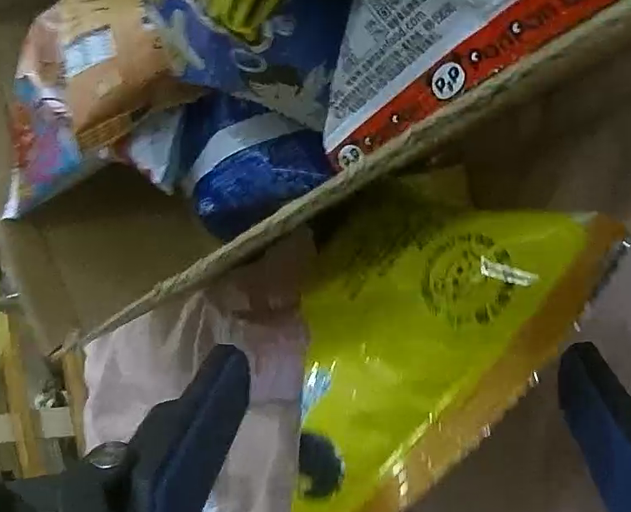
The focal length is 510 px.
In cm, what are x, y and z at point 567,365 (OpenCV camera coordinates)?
(5.3, 2.4, 9.9)

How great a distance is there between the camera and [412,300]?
0.093 m

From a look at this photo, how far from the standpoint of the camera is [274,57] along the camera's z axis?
0.103 meters

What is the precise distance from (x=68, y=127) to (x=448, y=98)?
0.497ft

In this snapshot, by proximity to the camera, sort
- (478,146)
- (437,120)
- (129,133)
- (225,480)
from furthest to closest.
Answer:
(225,480)
(129,133)
(478,146)
(437,120)

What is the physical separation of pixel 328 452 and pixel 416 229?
0.048m

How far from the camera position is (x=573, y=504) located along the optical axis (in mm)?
120

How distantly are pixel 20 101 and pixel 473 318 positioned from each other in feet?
0.605

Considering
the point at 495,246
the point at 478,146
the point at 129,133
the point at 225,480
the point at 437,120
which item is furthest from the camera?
the point at 225,480

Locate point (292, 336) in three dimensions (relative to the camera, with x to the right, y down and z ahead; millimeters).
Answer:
(-9, 32, 200)

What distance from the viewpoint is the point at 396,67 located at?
0.091m

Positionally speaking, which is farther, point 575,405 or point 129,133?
point 129,133

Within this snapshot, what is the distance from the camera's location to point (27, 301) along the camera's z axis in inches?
7.63

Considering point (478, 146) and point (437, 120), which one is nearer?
point (437, 120)

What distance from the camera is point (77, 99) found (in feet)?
0.511

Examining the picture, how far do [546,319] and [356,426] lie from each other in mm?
40

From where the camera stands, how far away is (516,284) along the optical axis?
8.2cm

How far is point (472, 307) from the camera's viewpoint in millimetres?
85

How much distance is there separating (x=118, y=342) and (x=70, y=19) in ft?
0.684

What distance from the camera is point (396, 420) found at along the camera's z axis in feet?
0.291

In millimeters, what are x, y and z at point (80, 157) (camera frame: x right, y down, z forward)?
(-94, -36, 186)

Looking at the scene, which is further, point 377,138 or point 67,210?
point 67,210

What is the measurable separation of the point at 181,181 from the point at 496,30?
144mm
